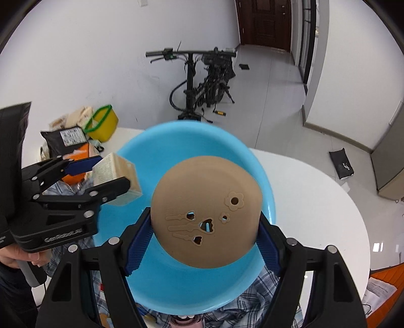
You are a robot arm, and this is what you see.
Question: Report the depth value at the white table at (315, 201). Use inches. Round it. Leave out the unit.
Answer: 11

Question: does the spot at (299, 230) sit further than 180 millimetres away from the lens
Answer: yes

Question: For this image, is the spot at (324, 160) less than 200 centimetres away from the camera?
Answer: yes

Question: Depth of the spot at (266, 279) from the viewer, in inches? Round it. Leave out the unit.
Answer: 8

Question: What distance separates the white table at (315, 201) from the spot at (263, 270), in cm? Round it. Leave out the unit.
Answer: 20

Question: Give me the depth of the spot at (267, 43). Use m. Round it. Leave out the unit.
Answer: 2.47

